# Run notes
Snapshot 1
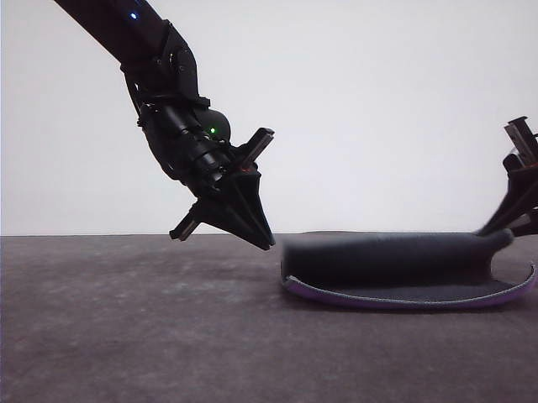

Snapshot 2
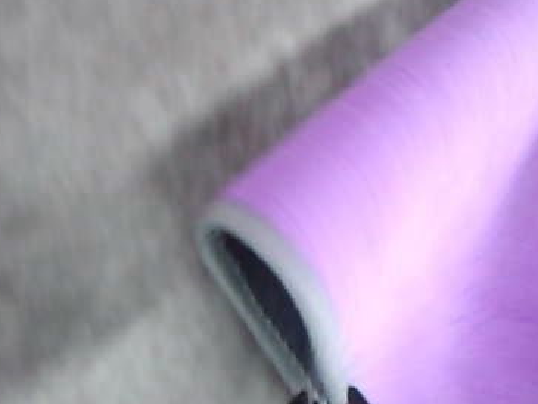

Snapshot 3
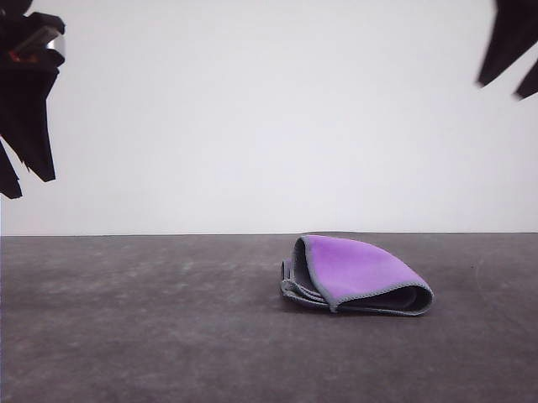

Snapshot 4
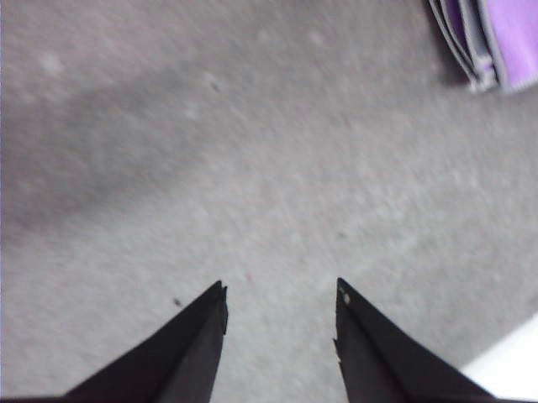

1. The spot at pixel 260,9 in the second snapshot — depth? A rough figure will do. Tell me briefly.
Estimated at 149mm.
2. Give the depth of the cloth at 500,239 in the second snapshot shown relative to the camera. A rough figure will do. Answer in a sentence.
I'd say 195mm.
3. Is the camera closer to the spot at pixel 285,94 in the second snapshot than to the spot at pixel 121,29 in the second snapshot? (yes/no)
No
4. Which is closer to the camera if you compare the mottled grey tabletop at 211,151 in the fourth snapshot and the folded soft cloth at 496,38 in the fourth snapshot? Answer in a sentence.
The mottled grey tabletop is closer to the camera.
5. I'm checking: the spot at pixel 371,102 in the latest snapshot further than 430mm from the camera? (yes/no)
No
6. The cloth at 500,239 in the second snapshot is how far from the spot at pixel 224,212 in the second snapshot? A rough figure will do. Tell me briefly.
Close to 100mm.
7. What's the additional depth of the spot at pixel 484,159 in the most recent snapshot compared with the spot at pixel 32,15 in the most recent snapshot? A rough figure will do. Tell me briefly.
Roughly 107mm farther from the camera.
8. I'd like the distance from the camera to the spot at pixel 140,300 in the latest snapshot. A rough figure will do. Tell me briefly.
Looks like 217mm.
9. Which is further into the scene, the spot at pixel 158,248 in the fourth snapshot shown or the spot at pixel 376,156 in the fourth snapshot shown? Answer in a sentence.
I'd go with the spot at pixel 376,156 in the fourth snapshot shown.
